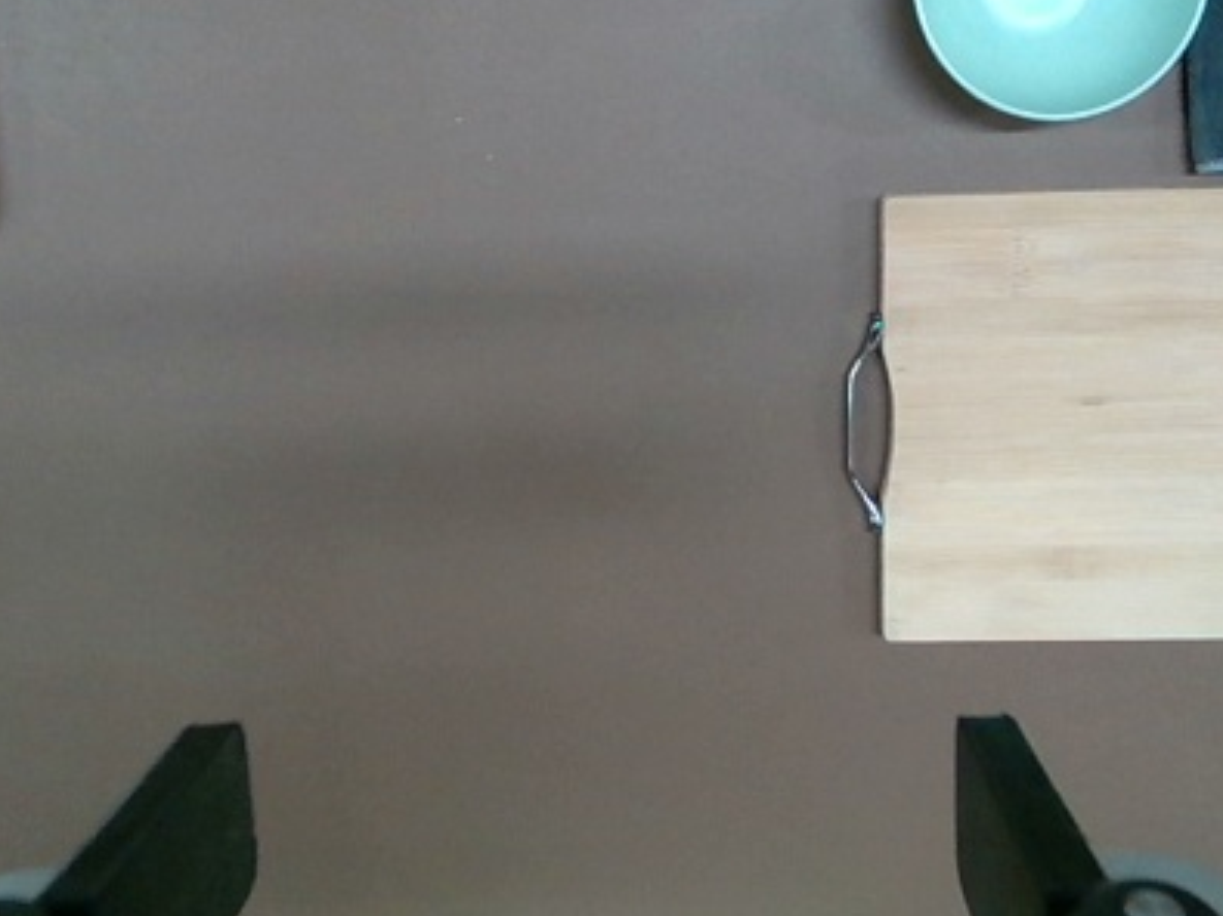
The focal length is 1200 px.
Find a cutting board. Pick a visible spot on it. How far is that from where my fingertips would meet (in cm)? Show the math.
Where the fingertips would meet: pixel (605, 737), depth ~ 16.4 cm
Cutting board: pixel (1122, 428), depth ~ 61.5 cm
Forward = object depth - fingertip depth = 61.5 - 16.4 = 45.1 cm
Right of the fingertips ~ 23.6 cm
Down from the fingertips ~ 0.5 cm
Distance = sqrt(forward**2 + right**2 + down**2) = sqrt(45.1**2 + 23.6**2 + 0.5**2) = 50.9 cm
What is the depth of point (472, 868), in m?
0.68
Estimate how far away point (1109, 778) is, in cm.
65.1
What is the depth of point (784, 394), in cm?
62.6
